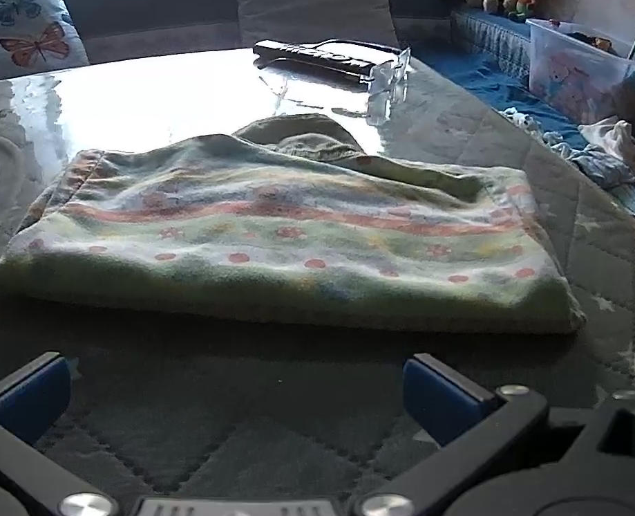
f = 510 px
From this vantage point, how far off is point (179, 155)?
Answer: About 0.329m.
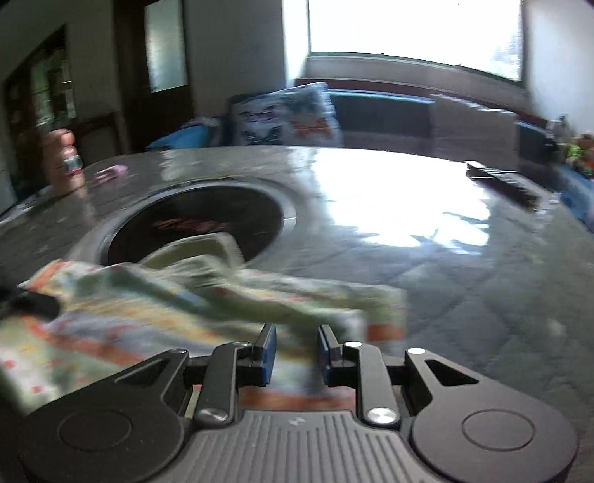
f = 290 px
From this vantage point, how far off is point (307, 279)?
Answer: About 0.223m.
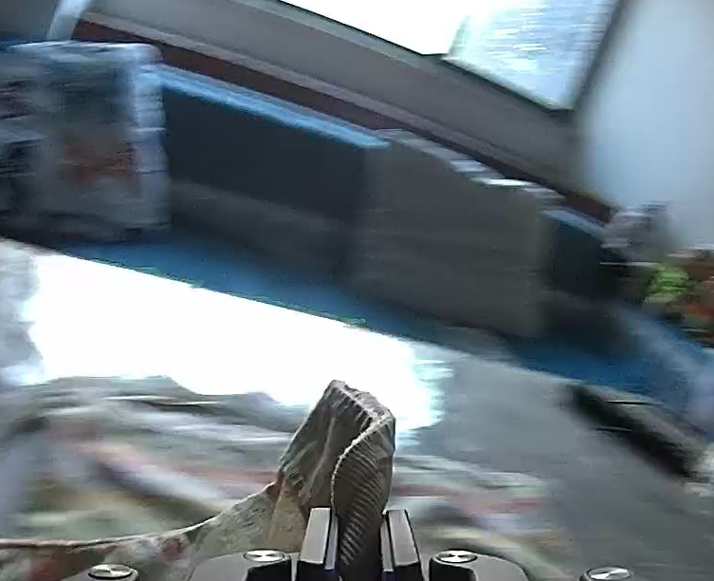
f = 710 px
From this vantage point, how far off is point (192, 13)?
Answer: About 2.435m.
